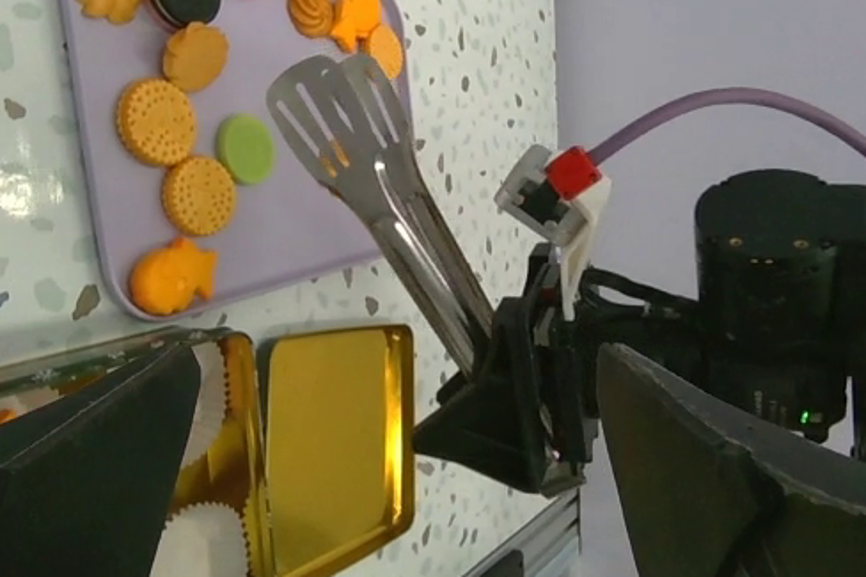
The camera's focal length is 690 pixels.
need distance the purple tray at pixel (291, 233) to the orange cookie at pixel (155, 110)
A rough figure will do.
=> approx. 5 inches
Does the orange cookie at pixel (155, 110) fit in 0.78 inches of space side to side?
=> no
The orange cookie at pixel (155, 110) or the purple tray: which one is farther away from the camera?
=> the purple tray
